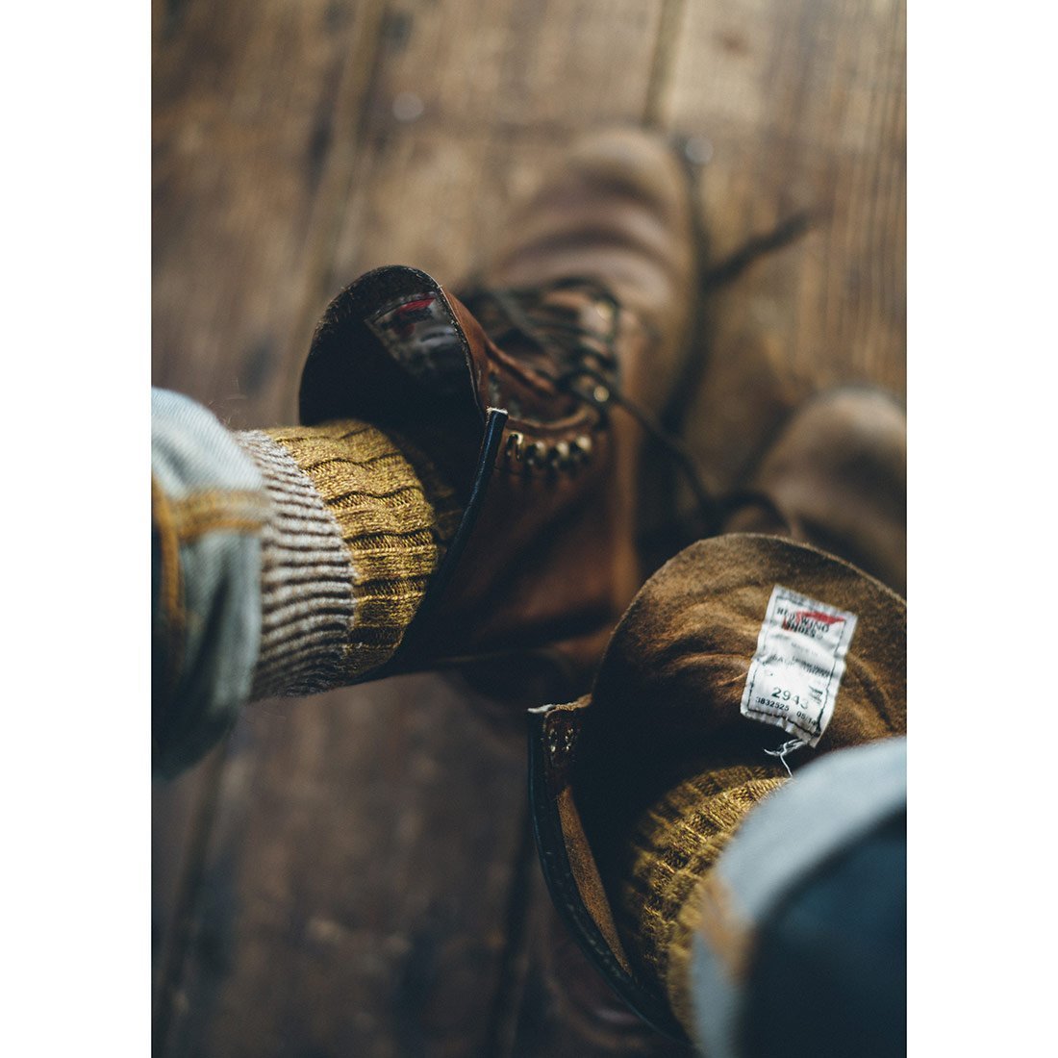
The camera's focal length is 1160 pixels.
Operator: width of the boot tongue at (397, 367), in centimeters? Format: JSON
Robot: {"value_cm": 9.4}
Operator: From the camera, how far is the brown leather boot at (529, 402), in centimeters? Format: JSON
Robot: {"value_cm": 55.3}
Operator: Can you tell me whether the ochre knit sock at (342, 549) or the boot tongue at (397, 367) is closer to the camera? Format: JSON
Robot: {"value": "ochre knit sock"}
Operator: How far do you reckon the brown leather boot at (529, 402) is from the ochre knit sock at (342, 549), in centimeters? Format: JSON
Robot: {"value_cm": 15.0}
